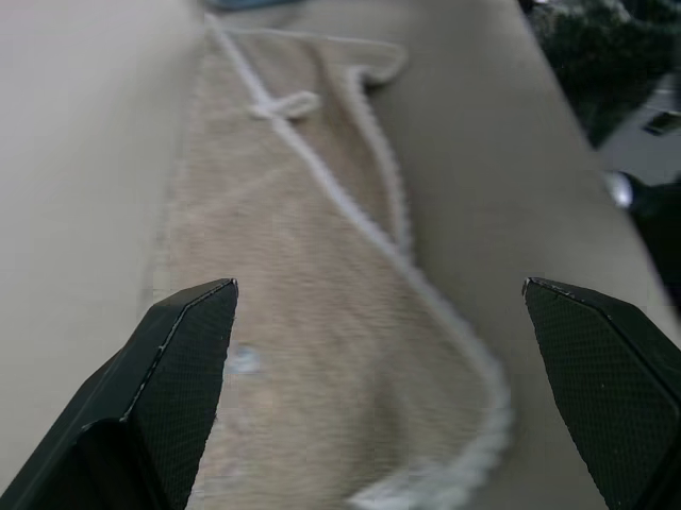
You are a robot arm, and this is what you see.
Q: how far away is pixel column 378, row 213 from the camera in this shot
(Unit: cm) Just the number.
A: 21.8
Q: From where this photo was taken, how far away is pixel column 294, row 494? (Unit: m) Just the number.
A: 0.136
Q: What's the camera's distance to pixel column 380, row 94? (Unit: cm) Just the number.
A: 29.6
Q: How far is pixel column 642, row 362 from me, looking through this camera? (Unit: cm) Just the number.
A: 6.3
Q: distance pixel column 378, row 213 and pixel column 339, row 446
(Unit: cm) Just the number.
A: 11.7
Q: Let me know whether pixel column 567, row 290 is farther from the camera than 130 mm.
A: No
